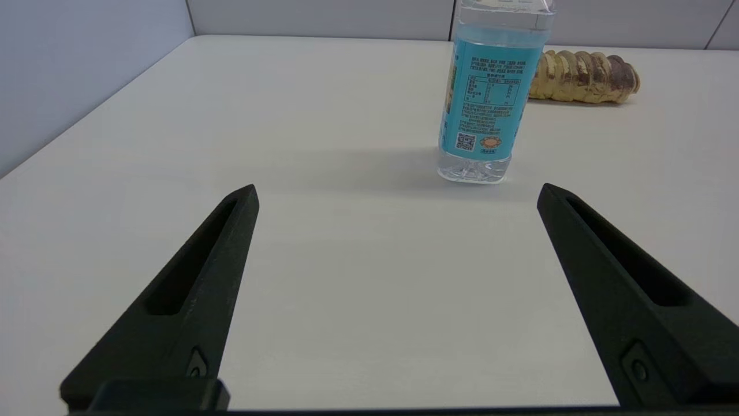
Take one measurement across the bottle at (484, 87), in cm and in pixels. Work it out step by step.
Actual size ~ 5.5 cm
Edges: (448, 82), (528, 94)
Size in pixels = sqrt((528 - 448)**2 + (94 - 82)**2) = 81 px
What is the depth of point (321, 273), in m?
0.23
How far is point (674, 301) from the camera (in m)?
0.08
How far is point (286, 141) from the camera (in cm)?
34.0
